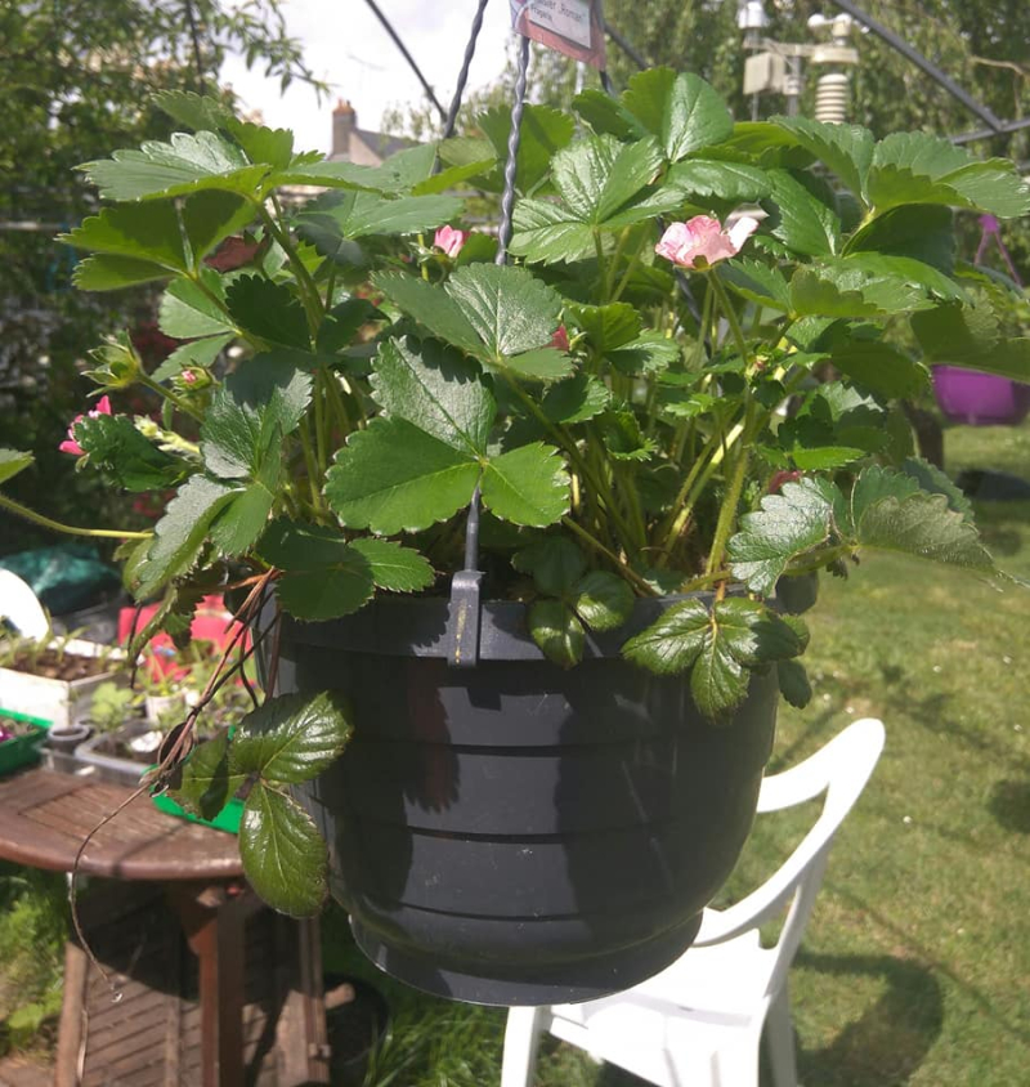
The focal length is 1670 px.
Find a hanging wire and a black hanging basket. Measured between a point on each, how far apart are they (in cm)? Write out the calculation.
Hanging wire: at (470, 571), depth ≈ 85.6 cm
Black hanging basket: at (522, 804), depth ≈ 90.4 cm
Gap in the image plane ≈ 12.9 cm
Depth gap = 90.4 − 85.6 = 4.8 cm
Straight-line distance = √(gap in the image plane² + depth gap²) = √(12.9² + 4.8²) = 13.8 cm
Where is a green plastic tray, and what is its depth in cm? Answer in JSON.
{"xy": [215, 823], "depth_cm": 198.9}
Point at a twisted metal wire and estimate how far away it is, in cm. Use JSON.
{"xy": [513, 153], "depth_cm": 91.5}
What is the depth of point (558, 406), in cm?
90.5
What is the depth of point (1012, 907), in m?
2.65
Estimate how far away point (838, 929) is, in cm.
262.7
